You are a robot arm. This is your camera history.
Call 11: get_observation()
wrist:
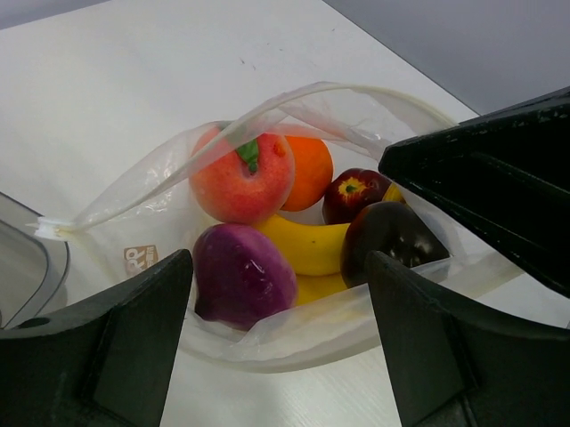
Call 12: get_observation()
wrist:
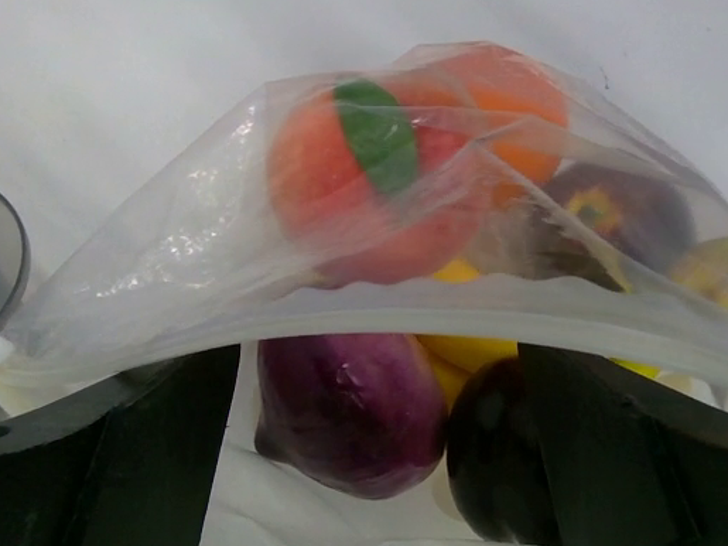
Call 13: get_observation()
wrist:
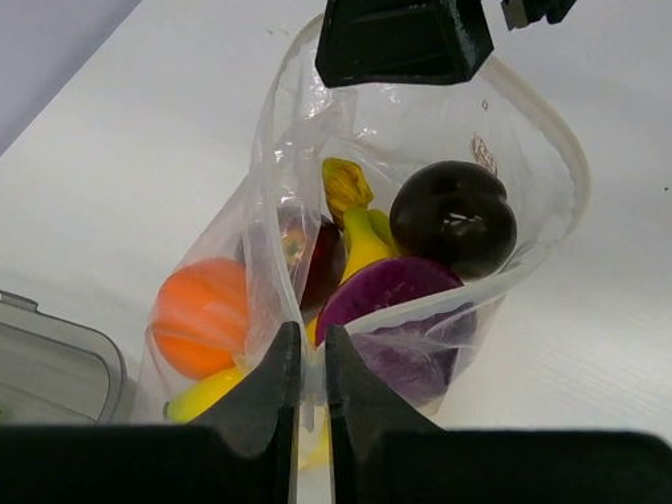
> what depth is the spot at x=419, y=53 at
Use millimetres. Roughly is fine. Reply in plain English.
About 176mm from the camera.
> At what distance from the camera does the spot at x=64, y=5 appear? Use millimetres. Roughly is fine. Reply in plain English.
It's 583mm away.
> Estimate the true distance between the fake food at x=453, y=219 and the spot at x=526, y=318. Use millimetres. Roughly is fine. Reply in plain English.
149mm
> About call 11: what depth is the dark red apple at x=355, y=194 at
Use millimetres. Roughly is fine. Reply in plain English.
Estimated at 287mm.
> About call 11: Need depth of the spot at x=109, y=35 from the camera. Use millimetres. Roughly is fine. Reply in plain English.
That's 462mm.
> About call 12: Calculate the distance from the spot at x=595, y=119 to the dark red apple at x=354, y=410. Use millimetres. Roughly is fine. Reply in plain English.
I'd say 297mm.
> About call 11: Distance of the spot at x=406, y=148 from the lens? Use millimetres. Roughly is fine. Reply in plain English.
Roughly 137mm.
